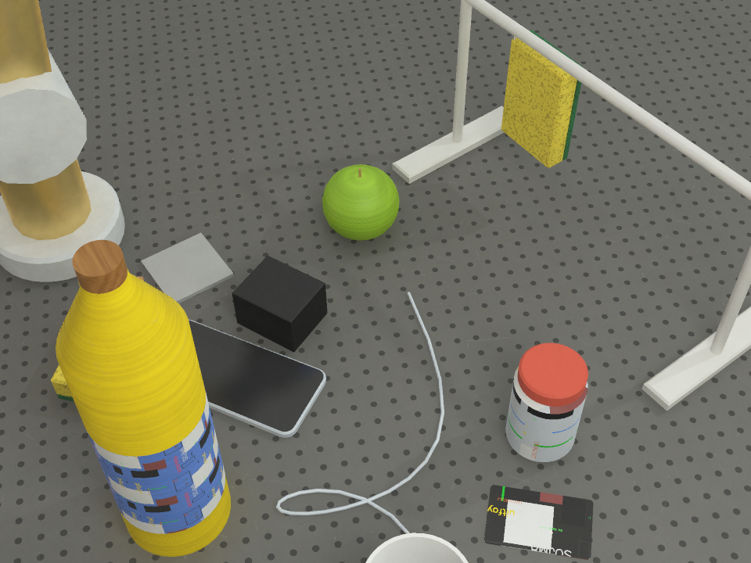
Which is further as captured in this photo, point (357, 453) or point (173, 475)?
point (357, 453)

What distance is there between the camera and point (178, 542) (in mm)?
799

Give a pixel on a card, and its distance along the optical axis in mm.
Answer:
(539, 521), 832 mm

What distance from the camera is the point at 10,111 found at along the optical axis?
2.817 ft

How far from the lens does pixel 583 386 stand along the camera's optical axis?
0.802m

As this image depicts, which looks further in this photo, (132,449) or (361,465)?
(361,465)

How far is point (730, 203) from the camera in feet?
3.521

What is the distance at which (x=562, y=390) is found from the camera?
0.798 m

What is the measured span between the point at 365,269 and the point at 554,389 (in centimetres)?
28.3

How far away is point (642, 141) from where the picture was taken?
113.8 centimetres

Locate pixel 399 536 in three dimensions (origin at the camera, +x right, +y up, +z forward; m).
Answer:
(0.017, -0.182, 0.720)

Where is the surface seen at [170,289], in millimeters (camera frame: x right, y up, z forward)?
(-202, -8, 996)

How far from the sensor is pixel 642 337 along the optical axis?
0.957m

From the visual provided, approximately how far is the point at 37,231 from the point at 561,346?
52.1cm

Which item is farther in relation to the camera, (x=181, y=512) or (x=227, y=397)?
(x=227, y=397)

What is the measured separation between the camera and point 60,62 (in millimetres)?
1243

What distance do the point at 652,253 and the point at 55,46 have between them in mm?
770

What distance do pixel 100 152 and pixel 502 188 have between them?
0.450 m
